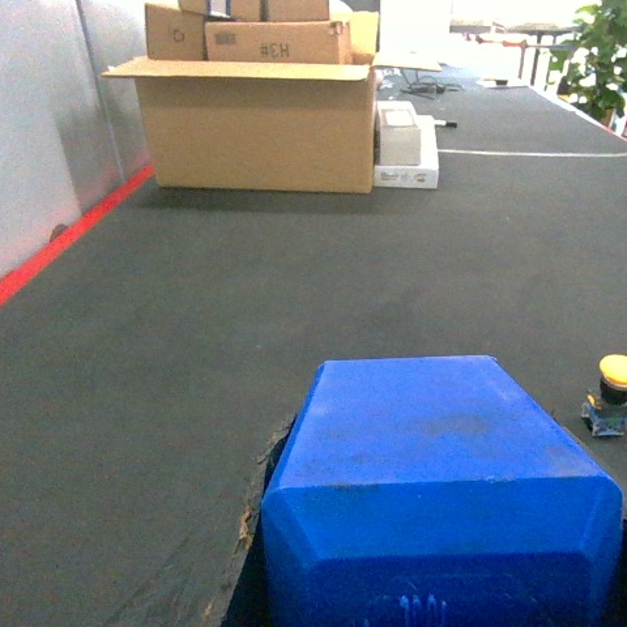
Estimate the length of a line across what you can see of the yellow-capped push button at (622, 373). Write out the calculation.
Real size ≈ 3.3 cm
Opposite edges: (622, 355), (622, 389)
Size in pixels = 389 − 355 = 34 px
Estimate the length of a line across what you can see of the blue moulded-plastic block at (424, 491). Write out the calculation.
Real size ≈ 4.7 cm
Opposite edges: (267, 491), (619, 491)
Size in pixels = 619 − 267 = 352 px
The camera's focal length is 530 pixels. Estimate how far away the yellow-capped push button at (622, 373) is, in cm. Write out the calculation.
Distance = focal length × real size ÷ size in pixels = 530 × 3.3 ÷ 34 = 51.4 cm
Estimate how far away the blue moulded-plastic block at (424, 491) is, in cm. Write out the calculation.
Distance = focal length × real size ÷ size in pixels = 530 × 4.7 ÷ 352 = 7.1 cm
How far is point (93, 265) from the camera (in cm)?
83.3
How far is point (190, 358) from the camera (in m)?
0.633
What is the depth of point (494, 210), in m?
1.061
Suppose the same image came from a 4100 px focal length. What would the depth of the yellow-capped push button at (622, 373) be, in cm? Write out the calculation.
Distance = focal length × real size ÷ size in pixels = 4100 × 3.3 ÷ 34 = 397.9 cm
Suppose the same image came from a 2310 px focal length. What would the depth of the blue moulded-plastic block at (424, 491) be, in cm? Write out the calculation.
Distance = focal length × real size ÷ size in pixels = 2310 × 4.7 ÷ 352 = 30.8 cm
